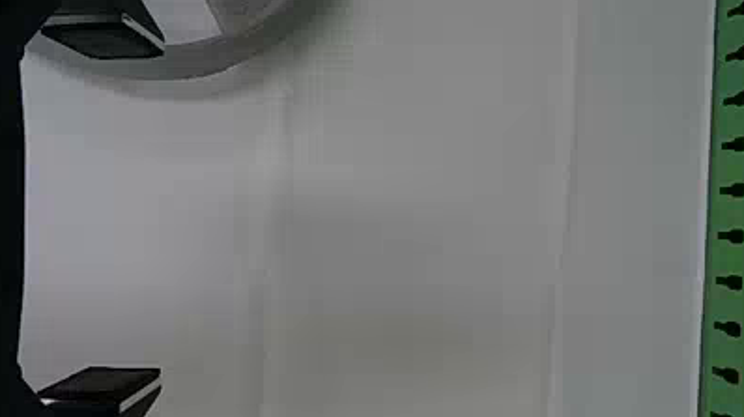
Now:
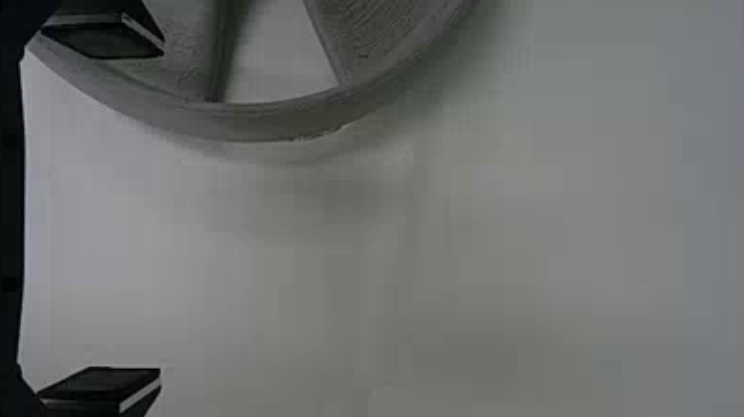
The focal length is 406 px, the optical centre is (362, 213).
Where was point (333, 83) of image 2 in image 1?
[218, 33]
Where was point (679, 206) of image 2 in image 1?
[481, 128]
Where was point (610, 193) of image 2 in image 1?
[434, 119]
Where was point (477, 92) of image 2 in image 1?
[334, 44]
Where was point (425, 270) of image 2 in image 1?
[302, 180]
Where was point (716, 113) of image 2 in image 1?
[503, 62]
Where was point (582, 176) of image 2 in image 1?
[414, 107]
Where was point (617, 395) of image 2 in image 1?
[446, 262]
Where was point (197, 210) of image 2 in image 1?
[110, 139]
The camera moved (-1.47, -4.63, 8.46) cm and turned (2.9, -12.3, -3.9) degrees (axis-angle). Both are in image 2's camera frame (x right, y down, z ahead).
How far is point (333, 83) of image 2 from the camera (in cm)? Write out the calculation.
Same point in image 1: (218, 33)
Lens distortion: small
With the camera's turn undone = (218, 33) rotated by (-2.9, 12.3, 3.9) degrees = (323, 59)
Parallax in y = 59 - 83 = -24 px
Pixels from centre = 59 - 213 = -154 px
Depth = (focal length * move down - pixels from centre * move ahead) / parallax = (406 * (-4.63) - (-154) * 8.46) / (-24) = (-1879.78 - (-1302.84)) / (-24) = -576.94 / (-24) = 24.0 cm
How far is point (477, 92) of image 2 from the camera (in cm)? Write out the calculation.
Same point in image 1: (334, 44)
Lens distortion: small
With the camera's turn undone = (334, 44) rotated by (-2.9, 12.3, 3.9) degrees = (432, 67)
Parallax in x = 432 - 477 = -45 px
Pixels from centre = 432 - 362 = 70 px
Depth = (focal length * move right - pixels from centre * move ahead) / parallax = (406 * (-1.47) - 70 * 8.46) / (-45) = (-596.82 - 592.2) / (-45) = -1189.02 / (-45) = 26.4 cm
